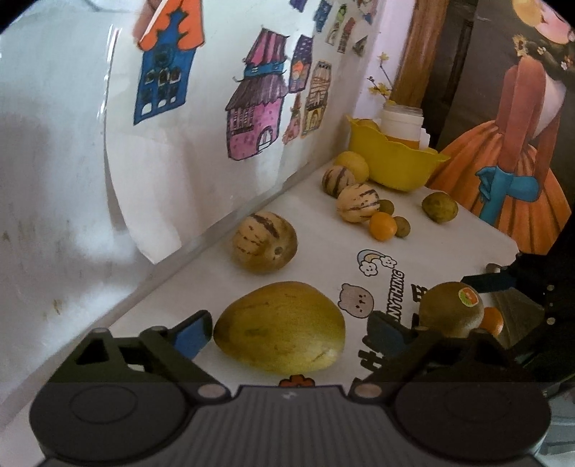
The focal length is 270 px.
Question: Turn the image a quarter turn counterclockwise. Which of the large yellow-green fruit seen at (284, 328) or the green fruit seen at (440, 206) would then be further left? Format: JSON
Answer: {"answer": "the green fruit"}

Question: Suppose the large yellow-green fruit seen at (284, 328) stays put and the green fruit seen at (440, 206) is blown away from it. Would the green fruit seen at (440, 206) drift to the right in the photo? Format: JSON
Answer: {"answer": "yes"}

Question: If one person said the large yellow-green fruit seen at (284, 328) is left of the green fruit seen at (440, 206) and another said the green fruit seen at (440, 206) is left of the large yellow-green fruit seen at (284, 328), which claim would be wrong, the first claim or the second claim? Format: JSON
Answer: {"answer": "the second claim"}

